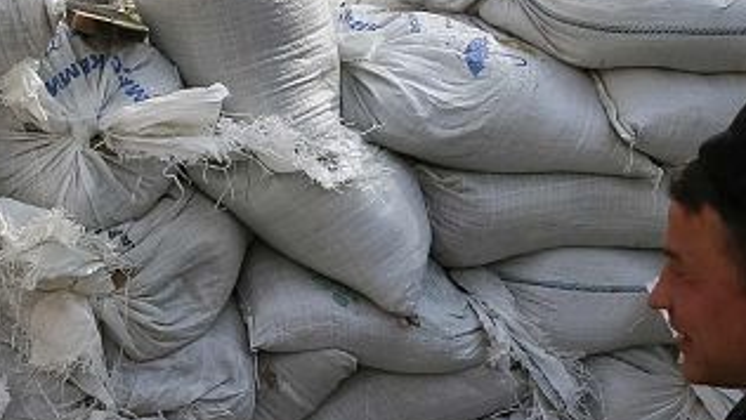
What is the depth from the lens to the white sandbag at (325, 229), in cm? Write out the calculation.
Edge pixels: (192, 169), (421, 291)
Real size parallel to the image plane: about 40.6 cm
Apparent size = sqrt((421 - 192)^2 + (291 - 169)^2) = 259 px
Focal length: about 1590 px
Distance from the camera = focal length * real size / apparent size = 1590 * 40.6 / 259 = 249.2 cm
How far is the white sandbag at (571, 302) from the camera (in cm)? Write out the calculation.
Edge pixels: (496, 277), (660, 254)
Real size parallel to the image plane: about 28.4 cm
Apparent size = sqrt((660 - 496)^2 + (277 - 254)^2) = 166 px
Distance from the camera = focal length * real size / apparent size = 1590 * 28.4 / 166 = 272.0 cm
